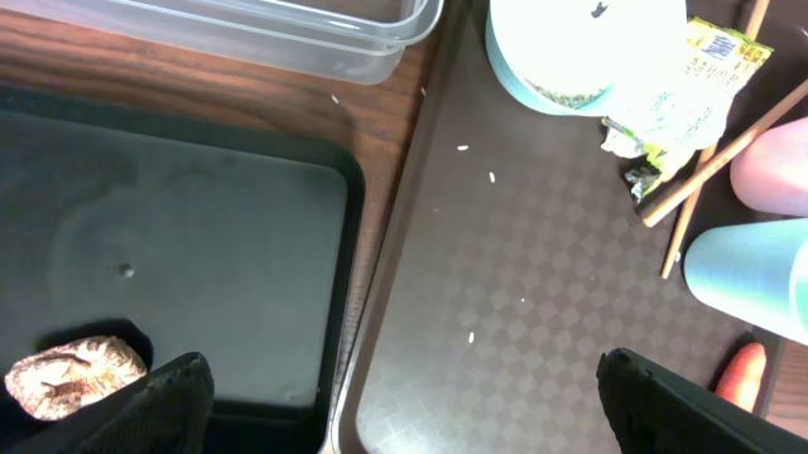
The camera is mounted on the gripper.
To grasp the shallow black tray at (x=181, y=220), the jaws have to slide left.
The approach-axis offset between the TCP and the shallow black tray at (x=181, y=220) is 0.156 m.
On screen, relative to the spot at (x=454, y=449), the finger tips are higher.
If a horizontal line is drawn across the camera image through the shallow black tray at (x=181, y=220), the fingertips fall below it.
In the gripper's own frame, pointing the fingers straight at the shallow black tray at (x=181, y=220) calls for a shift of 0.138 m to the left and 0.034 m down.
